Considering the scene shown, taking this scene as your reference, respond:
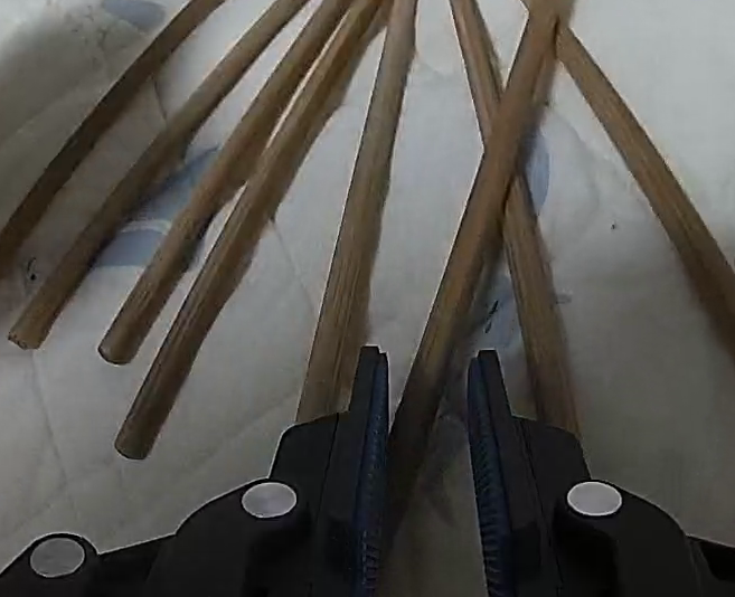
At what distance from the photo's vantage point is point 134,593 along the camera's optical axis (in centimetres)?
7.3

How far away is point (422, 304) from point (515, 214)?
29 mm

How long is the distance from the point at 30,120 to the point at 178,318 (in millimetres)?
123

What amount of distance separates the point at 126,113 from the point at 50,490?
0.12 m

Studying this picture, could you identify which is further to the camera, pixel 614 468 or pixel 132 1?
pixel 132 1

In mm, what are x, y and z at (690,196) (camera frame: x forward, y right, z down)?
(143, 73, -22)

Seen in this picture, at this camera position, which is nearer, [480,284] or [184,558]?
[184,558]

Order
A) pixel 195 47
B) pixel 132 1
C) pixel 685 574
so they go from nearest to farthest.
1. pixel 685 574
2. pixel 195 47
3. pixel 132 1

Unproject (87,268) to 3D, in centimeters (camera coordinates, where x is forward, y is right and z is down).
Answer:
(18.1, -7.8, -0.6)

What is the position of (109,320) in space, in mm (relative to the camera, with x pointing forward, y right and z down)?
(171, -67, 7)

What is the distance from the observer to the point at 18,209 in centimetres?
19.7

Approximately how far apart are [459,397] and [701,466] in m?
0.05

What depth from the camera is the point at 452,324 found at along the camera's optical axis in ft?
0.47

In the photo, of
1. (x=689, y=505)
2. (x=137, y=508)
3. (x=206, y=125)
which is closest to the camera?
(x=689, y=505)

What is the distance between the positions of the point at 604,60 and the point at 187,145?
4.79 inches

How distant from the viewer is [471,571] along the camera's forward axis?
120 millimetres

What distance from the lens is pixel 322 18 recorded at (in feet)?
0.67

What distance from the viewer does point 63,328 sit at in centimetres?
17.4

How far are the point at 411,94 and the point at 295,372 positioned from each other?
0.08 metres

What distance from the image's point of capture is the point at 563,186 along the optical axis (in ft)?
0.50

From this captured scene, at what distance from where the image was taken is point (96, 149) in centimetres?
20.7

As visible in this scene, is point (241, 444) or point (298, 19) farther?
point (298, 19)

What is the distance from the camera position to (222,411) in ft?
0.49
